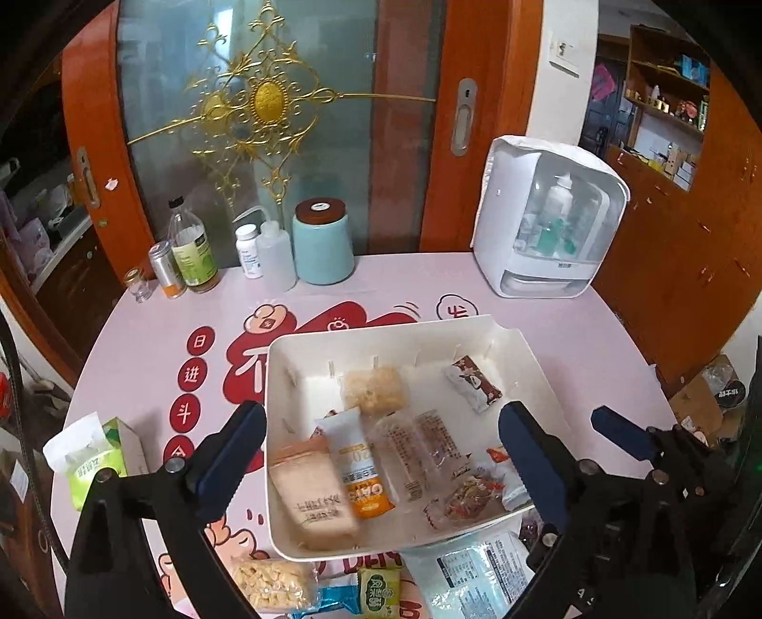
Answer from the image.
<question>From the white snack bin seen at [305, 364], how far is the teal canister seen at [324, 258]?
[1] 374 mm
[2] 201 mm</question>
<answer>[2]</answer>
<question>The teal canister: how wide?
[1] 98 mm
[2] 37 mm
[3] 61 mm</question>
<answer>[1]</answer>
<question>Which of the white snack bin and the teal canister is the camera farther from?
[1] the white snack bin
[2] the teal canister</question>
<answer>[2]</answer>
